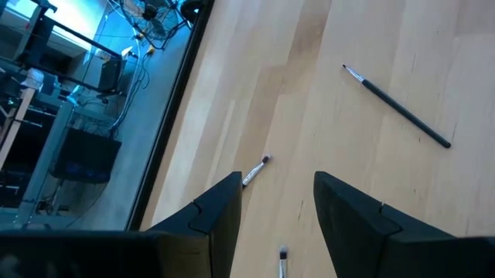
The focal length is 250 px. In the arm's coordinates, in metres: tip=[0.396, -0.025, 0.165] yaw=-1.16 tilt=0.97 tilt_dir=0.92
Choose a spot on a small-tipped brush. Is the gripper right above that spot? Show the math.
Small-tipped brush: at (255, 171)
Going straight down, the gripper lands at: (366, 226)
Error right in the image ≈ -0.122 m
Error up in the image ≈ 0.080 m
Image right, in the arm's axes = (cos(yaw), sin(yaw)) = (cos(-1.16), sin(-1.16)) = (0.399, -0.917)
Image up, in the arm's axes = (-sin(yaw), cos(yaw)) = (0.917, 0.399)
Move = error right · image right + error up · image up = -0.122 · (0.399, -0.917) + 0.080 · (0.917, 0.399) = (0.025, 0.144) m
Goal = tip + move = (0.396, -0.025) + (0.025, 0.144) = (0.421, 0.119) m
Distance to move = √(0.025² + 0.144²) = 0.146 m
Lined up (within 0.02 m)? 0.146 ≥ 0.02, so no
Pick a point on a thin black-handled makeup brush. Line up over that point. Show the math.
Thin black-handled makeup brush: at (399, 108)
Going straight down, the gripper lands at: (366, 226)
Error right in the image ≈ 0.054 m
Error up in the image ≈ 0.105 m
Image right, in the arm's axes = (cos(yaw), sin(yaw)) = (cos(-1.16), sin(-1.16)) = (0.399, -0.917)
Image up, in the arm's axes = (-sin(yaw), cos(yaw)) = (0.917, 0.399)
Move = error right · image right + error up · image up = 0.054 · (0.399, -0.917) + 0.105 · (0.917, 0.399) = (0.118, -0.008) m
Goal = tip + move = (0.396, -0.025) + (0.118, -0.008) = (0.514, -0.033) m
Distance to move = √(0.118² + (-0.008)²) = 0.118 m
Lined up to begin with (within 0.02 m)? 0.118 ≥ 0.02, so no
